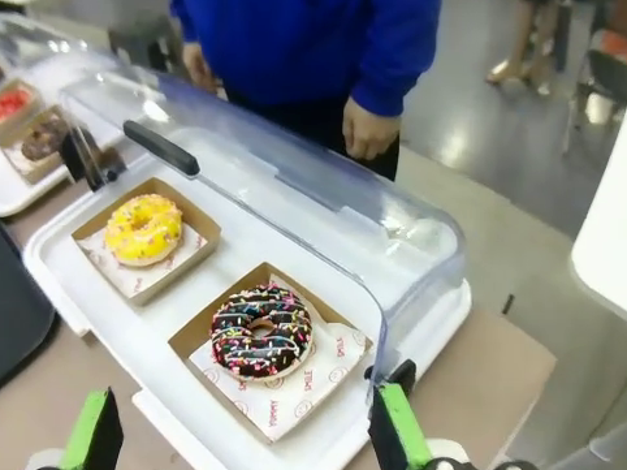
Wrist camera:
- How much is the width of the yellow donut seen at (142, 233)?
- 9.1 cm.
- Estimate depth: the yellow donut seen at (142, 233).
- 51.1 cm.
